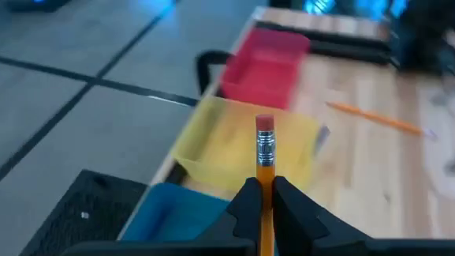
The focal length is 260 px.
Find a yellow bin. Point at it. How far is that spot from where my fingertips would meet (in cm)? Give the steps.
Where the fingertips would meet: at (265, 189), depth ≈ 11.0 cm
Yellow bin: at (213, 150), depth ≈ 43.3 cm
Forward = object depth − fingertip depth = 43.3 − 11.0 = 32.3 cm
Right of the fingertips ≈ -5.8 cm
Down from the fingertips ≈ -0.9 cm
Straight-line distance = √(forward² + right² + down²) = √(32.3² + (-5.8)² + (-0.9)²) = 32.8 cm
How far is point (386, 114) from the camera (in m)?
0.470
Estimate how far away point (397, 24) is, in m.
0.561
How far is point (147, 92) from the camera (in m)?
1.759
